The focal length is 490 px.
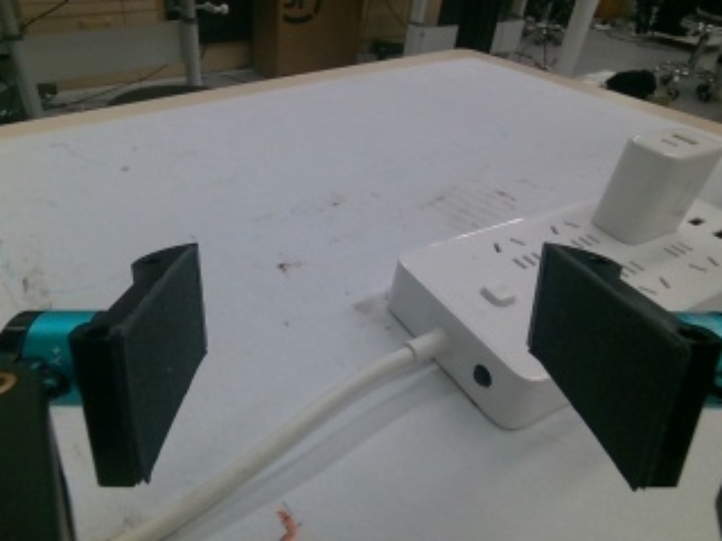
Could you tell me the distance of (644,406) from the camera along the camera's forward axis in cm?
7.8

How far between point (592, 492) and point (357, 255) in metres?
0.157

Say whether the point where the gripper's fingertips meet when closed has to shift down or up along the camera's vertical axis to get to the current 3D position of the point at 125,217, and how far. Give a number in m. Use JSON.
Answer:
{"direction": "up", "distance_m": 0.039}

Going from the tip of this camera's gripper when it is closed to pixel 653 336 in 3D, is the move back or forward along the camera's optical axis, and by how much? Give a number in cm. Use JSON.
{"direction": "back", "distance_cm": 3.8}

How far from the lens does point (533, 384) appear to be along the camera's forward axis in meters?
0.181

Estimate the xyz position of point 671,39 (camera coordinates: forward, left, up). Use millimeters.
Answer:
(3258, -1972, 1479)

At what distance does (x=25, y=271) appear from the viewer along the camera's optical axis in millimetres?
235

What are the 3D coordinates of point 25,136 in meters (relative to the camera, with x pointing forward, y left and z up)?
(0.353, 0.256, 0.103)

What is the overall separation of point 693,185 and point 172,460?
10.85 inches

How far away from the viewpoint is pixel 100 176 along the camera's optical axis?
31.7 centimetres

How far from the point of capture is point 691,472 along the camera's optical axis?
19.4 cm

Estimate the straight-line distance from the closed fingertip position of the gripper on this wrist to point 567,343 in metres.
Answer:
0.042

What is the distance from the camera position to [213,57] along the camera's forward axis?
2.418 metres

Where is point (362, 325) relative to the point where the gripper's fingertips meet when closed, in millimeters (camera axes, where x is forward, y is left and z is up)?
(120, 1, -19)

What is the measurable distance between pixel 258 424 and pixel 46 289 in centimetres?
13.1

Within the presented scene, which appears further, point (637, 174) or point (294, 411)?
point (637, 174)

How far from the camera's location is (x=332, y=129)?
1.390 feet

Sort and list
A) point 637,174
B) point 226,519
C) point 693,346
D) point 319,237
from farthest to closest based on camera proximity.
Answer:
1. point 319,237
2. point 637,174
3. point 226,519
4. point 693,346

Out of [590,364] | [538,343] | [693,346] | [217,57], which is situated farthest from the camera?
[217,57]

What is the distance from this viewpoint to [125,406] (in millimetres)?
70

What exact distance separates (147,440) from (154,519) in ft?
0.306

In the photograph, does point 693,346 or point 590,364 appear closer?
point 693,346

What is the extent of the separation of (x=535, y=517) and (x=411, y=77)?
50.3cm

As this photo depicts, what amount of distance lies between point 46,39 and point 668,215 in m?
1.819

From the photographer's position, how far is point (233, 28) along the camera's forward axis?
7.892ft

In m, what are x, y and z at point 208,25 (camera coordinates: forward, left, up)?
(2.325, 0.743, 1.193)

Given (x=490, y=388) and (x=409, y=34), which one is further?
(x=409, y=34)
